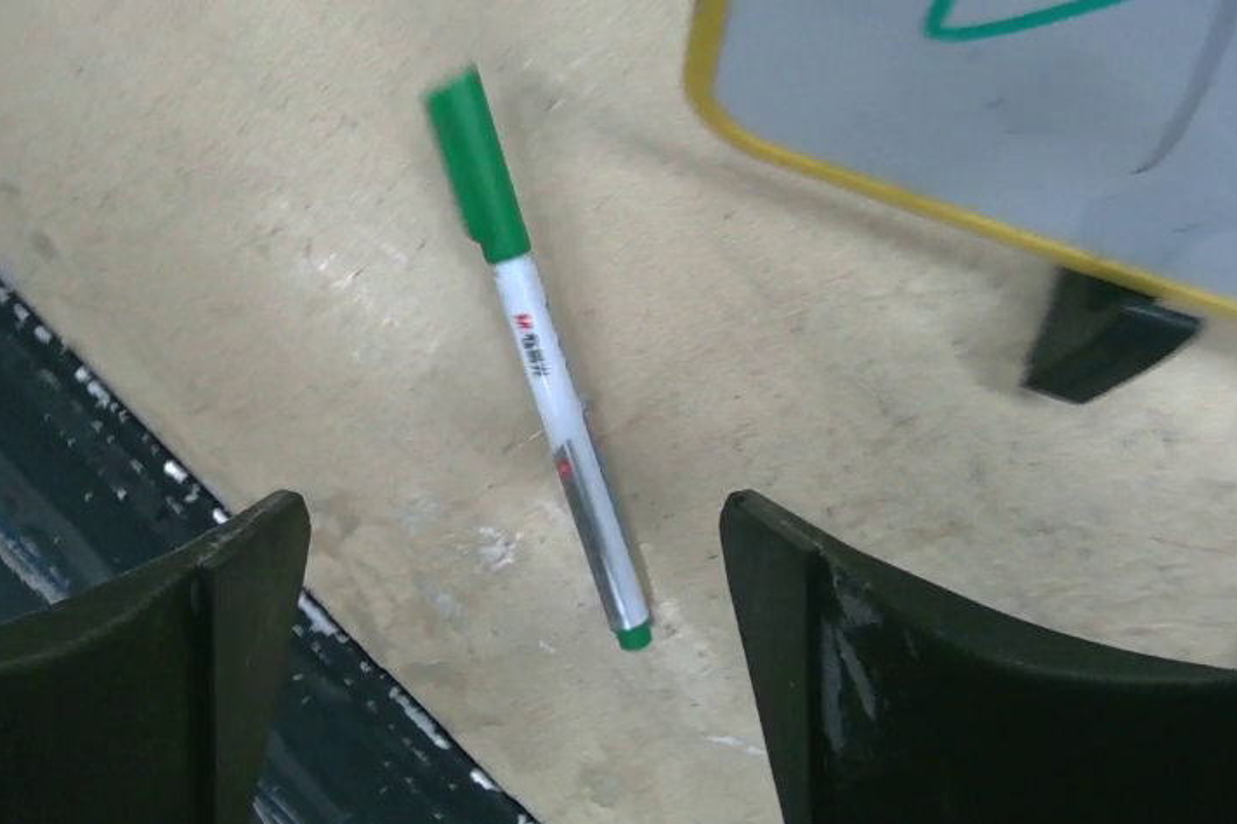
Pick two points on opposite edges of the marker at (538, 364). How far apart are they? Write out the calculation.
True size ≈ 14.4 cm
Edge pixels: (449, 80), (629, 649)
Apparent size = √((629 - 449)² + (649 - 80)²) = 597 px
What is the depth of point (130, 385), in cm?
22.0
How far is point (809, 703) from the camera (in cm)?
11.5
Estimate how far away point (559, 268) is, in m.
0.184
